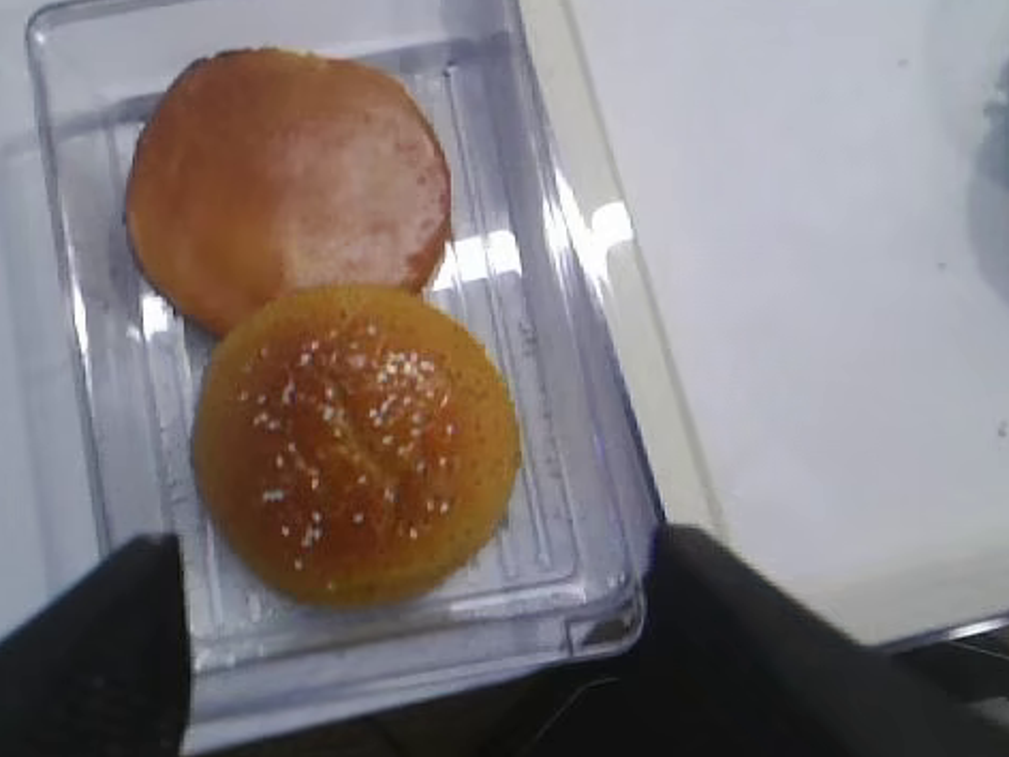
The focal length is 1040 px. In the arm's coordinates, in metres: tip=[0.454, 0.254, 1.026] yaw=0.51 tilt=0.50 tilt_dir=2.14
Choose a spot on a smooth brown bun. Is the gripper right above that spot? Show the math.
Smooth brown bun: pixel (285, 187)
Spot straight below the gripper: (420, 585)
Error right in the picture ≈ -0.039 m
Error up in the picture ≈ 0.115 m
Picture right, in the arm's axes = (cos(yaw), sin(yaw)) = (cos(0.51), sin(0.51)) = (0.873, 0.488)
Picture up, in the arm's axes = (-sin(yaw), cos(yaw)) = (-0.488, 0.873)
Move = error right · picture right + error up · picture up = -0.039 · (0.873, 0.488) + 0.115 · (-0.488, 0.873) = (-0.090, 0.081) m
Goal = tip + move = (0.454, 0.254) + (-0.090, 0.081) = (0.364, 0.335) m
Distance to move = √((-0.090)² + 0.081²) = 0.121 m
Lined up (within 0.02 m)? 0.121 ≥ 0.02, so no
